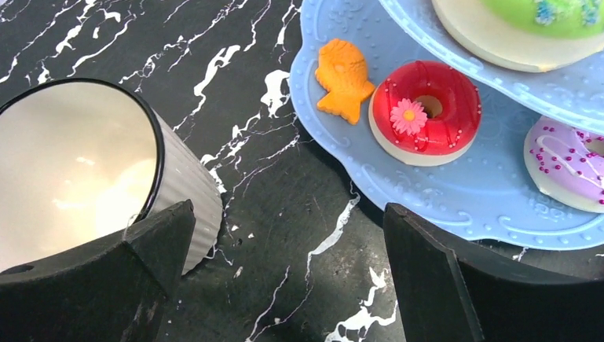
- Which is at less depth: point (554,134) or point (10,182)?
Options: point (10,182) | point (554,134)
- point (10,182)
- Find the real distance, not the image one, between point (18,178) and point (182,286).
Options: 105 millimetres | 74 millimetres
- 105 millimetres
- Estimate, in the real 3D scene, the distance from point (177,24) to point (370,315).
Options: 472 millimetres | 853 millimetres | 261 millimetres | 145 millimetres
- 261 millimetres
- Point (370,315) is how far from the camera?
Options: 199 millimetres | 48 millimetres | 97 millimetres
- 199 millimetres
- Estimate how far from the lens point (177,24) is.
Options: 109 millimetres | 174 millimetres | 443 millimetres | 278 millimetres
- 278 millimetres
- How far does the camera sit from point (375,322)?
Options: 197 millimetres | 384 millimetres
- 197 millimetres
